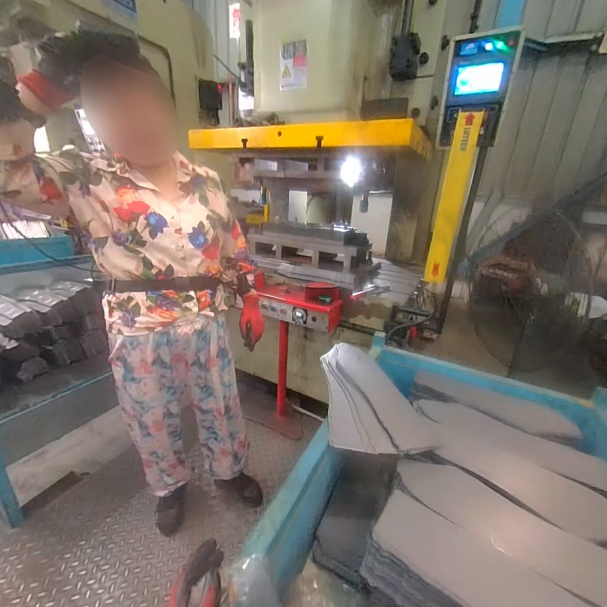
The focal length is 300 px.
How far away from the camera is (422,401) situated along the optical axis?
891mm

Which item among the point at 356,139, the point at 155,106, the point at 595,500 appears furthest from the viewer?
the point at 356,139

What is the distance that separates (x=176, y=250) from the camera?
29.41 inches

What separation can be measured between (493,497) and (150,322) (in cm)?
89.7

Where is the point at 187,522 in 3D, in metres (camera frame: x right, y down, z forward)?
(-0.428, 0.807, 1.099)

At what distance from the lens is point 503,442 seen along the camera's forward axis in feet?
2.478

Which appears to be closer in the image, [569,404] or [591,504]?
[591,504]

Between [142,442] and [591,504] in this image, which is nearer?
[591,504]

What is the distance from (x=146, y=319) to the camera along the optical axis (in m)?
0.761

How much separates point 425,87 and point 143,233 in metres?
1.379

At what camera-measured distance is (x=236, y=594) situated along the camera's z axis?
411 millimetres

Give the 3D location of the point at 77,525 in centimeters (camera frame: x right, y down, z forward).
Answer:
(-79.7, 78.6, 105.5)

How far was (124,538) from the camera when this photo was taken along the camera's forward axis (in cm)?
103.9

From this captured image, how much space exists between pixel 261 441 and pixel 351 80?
66.52 inches

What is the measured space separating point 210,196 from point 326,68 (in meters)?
0.887

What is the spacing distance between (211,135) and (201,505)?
5.499 feet

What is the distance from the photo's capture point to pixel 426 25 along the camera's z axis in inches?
49.15

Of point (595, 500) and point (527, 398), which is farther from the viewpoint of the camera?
point (527, 398)

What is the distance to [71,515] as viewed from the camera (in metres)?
1.080

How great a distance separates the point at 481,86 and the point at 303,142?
0.709m

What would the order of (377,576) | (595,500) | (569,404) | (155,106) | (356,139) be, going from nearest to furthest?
(377,576) → (595,500) → (155,106) → (569,404) → (356,139)

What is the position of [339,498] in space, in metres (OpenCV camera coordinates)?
(0.091, 0.490, 0.745)

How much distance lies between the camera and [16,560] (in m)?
0.946
